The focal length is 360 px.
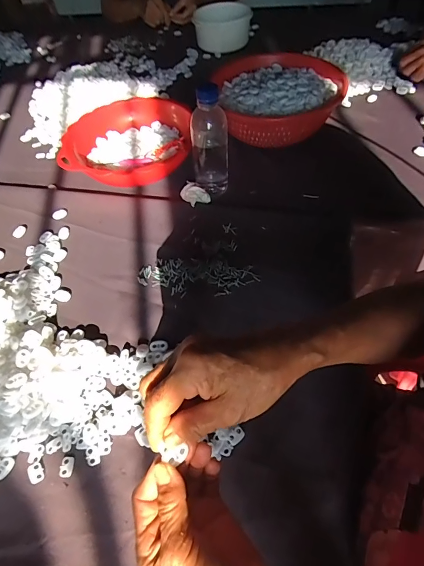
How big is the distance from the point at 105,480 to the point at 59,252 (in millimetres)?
332

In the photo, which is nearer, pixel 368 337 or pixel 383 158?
pixel 368 337

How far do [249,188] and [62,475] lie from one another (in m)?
0.51

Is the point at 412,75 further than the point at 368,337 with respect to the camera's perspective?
Yes

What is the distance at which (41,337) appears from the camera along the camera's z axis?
44.7 centimetres

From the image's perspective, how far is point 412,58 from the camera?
77.6 centimetres

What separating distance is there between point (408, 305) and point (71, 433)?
1.196 feet

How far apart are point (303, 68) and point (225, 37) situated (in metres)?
0.39

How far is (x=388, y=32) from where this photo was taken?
3.321 ft

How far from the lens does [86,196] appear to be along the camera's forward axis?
62.9 centimetres

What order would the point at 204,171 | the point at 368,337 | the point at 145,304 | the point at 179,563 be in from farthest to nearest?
1. the point at 204,171
2. the point at 145,304
3. the point at 368,337
4. the point at 179,563

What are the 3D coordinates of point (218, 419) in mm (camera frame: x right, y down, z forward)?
(4, 91, 242)

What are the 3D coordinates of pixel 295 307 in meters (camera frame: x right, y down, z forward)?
(0.108, 0.032, 0.468)

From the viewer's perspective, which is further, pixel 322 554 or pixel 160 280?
pixel 160 280

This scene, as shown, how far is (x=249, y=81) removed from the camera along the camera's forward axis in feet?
2.32

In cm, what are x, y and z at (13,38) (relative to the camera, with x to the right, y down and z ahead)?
(-63.3, -78.0, 115.1)

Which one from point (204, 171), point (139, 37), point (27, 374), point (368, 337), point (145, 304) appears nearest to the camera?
point (368, 337)

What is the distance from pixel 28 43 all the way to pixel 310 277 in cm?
119.8

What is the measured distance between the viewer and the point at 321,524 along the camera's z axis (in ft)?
1.07

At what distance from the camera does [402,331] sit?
0.32 meters

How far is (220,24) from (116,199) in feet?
2.17

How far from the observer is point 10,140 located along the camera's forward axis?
2.651 ft

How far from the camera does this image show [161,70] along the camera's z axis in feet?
3.09
